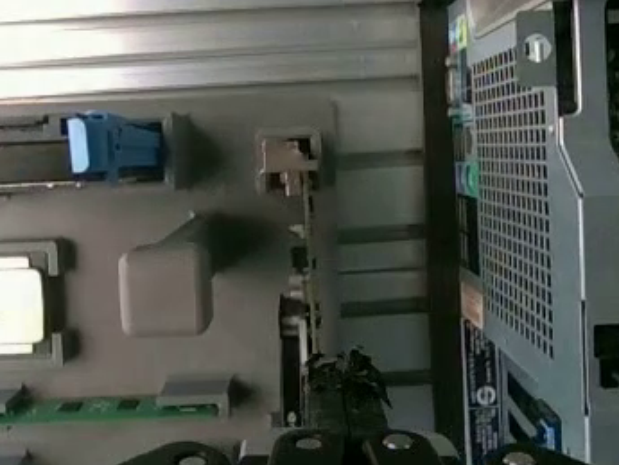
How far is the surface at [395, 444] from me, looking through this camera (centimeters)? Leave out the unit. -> 11.3
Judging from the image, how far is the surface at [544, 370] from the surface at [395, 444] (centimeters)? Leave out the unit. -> 15.9
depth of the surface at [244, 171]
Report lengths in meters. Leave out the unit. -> 0.371
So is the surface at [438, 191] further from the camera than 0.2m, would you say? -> Yes.
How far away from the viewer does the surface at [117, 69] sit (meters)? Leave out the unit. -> 0.367
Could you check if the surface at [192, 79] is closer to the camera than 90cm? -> Yes.
